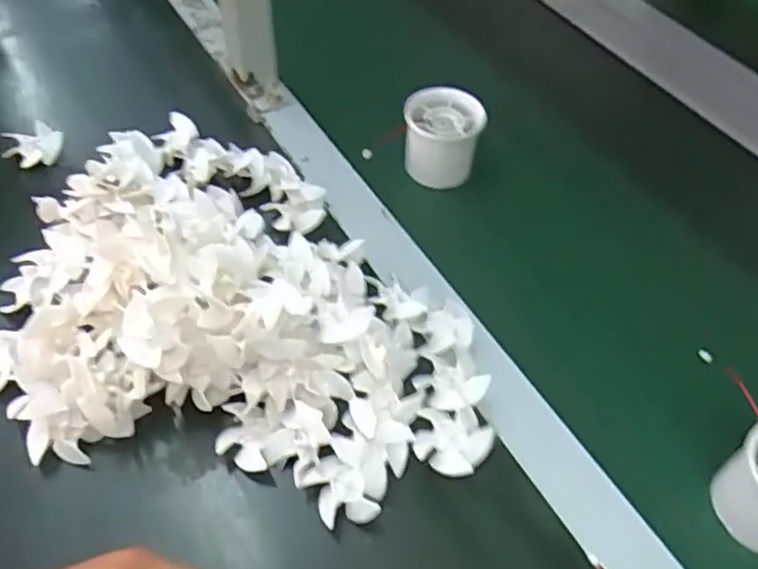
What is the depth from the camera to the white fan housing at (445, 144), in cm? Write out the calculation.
Edge pixels: (443, 86), (443, 189)
Physical size across the view ≈ 7.7 cm
Size in pixels = 189 − 86 = 103 px
Focal length ≈ 660 px
Distance from the camera = focal length × physical size / size in pixels = 660 × 7.7 / 103 = 49.3 cm
